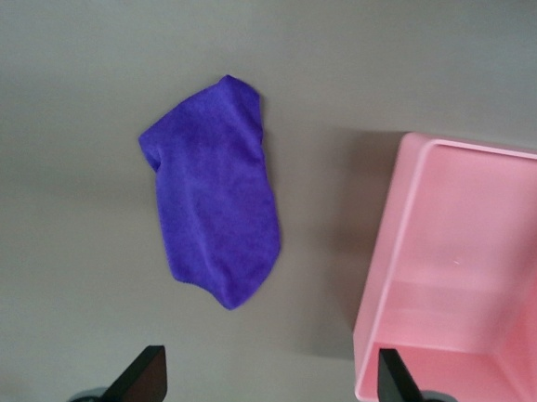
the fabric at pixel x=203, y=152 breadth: 14 cm
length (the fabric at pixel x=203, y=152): 27 cm
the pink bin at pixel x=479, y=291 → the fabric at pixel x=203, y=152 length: 40 cm
